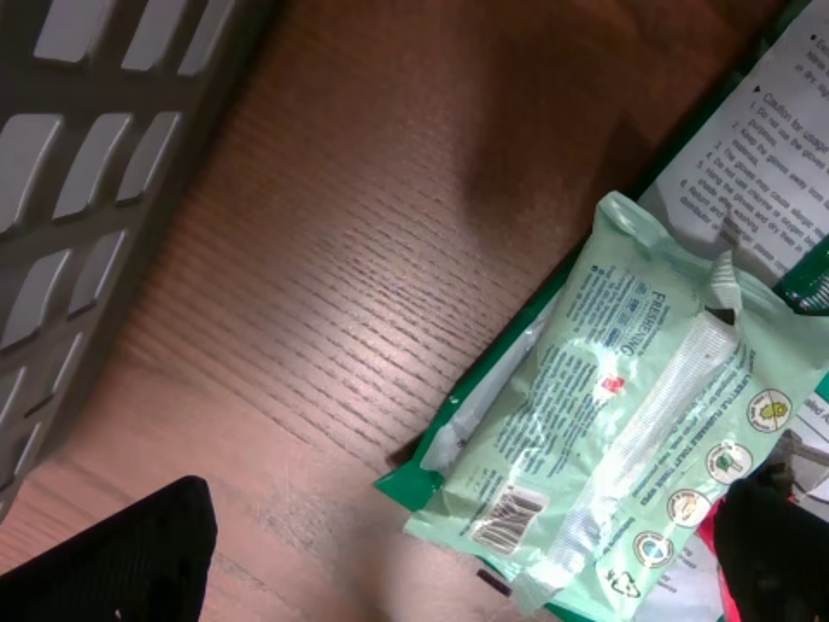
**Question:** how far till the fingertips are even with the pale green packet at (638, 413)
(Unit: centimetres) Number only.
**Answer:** 6.5

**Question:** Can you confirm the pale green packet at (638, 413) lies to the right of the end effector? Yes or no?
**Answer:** yes

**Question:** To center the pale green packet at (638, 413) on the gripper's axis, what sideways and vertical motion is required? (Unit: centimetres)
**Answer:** 5.3 right and 2.8 down

